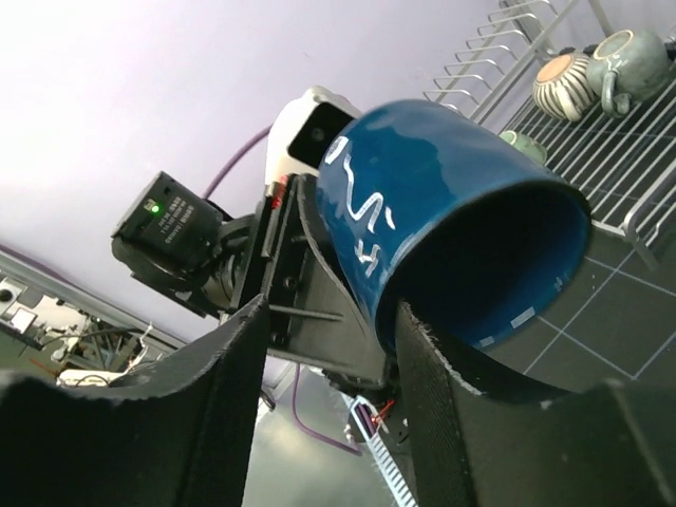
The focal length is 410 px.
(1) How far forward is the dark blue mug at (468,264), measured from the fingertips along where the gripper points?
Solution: about 4.3 cm
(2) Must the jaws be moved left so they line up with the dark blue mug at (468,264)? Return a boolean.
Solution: false
